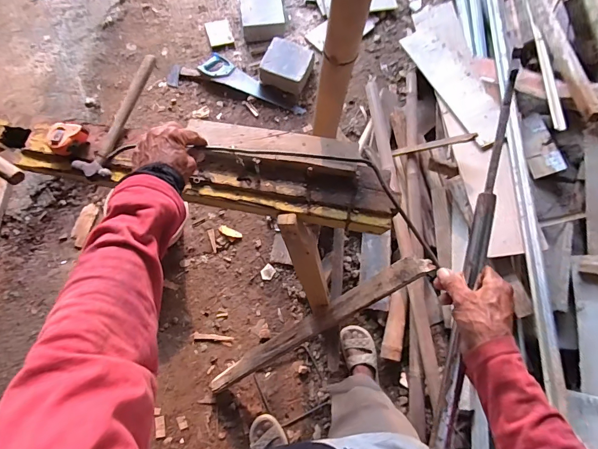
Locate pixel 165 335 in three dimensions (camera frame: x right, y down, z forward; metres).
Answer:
(-0.509, 0.421, 1.366)

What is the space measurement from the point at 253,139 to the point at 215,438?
3.703 feet

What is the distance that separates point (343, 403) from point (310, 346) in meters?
0.400

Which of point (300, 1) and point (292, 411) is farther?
point (300, 1)

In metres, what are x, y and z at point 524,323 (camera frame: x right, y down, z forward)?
(0.726, 0.318, 1.213)

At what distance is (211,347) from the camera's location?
1.381 m

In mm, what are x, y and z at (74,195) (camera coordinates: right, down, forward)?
(-971, -123, 1533)

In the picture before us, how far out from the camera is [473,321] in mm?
449

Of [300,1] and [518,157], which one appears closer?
[518,157]

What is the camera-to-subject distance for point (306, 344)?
4.504ft

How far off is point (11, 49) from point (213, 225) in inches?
58.65

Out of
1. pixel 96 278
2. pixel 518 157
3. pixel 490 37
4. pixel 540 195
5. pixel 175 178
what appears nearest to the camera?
pixel 96 278

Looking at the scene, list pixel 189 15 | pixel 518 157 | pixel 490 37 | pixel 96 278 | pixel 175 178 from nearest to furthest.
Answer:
pixel 96 278, pixel 175 178, pixel 518 157, pixel 490 37, pixel 189 15

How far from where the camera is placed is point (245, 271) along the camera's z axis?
1477mm

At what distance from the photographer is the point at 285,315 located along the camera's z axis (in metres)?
1.432

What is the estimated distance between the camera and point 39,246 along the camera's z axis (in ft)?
4.779

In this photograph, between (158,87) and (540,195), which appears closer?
(540,195)

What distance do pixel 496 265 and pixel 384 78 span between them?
1.060 metres

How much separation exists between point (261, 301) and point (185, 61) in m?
1.288

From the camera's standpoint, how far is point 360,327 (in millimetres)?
1395

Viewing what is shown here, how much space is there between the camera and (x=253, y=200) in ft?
2.168

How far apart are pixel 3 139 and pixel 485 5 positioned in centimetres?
199.6

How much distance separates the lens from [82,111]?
5.270 feet
